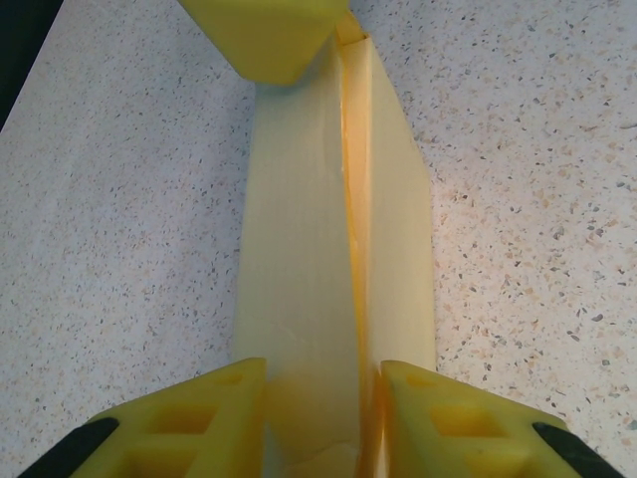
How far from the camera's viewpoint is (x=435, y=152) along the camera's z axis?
0.675 ft

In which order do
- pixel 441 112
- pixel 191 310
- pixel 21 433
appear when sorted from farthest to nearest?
pixel 21 433, pixel 191 310, pixel 441 112

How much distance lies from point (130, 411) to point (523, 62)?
0.227m

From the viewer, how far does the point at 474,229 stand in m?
0.186

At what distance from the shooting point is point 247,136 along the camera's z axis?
10.67 inches

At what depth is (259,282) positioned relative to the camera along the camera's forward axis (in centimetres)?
10.2

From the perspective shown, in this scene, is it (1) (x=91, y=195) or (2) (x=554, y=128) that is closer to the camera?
(2) (x=554, y=128)

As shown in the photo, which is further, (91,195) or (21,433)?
(91,195)

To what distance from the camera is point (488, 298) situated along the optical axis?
174 mm

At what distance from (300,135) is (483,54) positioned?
0.516ft

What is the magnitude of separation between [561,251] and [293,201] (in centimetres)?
13.0

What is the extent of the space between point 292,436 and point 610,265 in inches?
5.85

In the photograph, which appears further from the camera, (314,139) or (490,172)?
(490,172)

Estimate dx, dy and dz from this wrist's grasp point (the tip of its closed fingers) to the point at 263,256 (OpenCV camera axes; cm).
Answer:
(-1.6, -2.9, 1.0)

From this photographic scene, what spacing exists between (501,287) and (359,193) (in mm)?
108

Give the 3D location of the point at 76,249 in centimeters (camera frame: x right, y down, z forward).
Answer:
(-20.3, 0.9, 32.2)

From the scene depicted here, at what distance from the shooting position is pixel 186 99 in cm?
31.5

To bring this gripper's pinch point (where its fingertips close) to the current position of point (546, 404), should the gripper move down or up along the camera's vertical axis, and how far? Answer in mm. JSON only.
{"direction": "down", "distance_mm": 32}

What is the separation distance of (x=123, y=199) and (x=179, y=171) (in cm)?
6.0

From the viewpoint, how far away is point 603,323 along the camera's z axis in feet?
0.501

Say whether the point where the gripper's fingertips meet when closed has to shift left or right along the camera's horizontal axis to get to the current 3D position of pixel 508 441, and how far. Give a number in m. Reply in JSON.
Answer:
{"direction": "right", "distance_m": 0.027}

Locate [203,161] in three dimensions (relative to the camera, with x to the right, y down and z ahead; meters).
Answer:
(-0.084, -0.056, 0.284)

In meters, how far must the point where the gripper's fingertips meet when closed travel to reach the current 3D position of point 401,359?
0.032

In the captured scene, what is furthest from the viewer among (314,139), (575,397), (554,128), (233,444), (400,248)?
(554,128)

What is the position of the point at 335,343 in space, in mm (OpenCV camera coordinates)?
(4, 24, 88)

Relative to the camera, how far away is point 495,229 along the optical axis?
181 millimetres

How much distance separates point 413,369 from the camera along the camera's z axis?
0.272 feet
